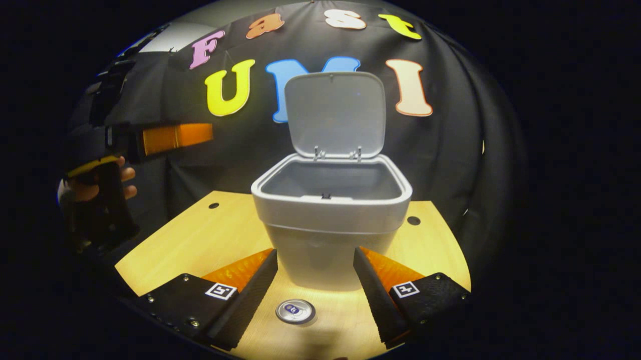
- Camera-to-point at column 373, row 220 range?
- 15.3cm
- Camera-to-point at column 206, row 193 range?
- 70.2cm
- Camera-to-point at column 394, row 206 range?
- 14.5cm
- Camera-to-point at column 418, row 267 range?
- 30.3cm
